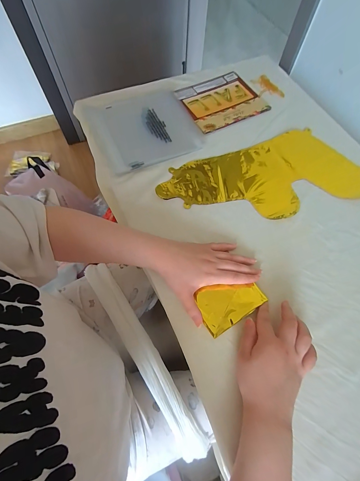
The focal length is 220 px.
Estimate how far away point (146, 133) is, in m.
0.51
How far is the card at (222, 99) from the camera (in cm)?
56.1
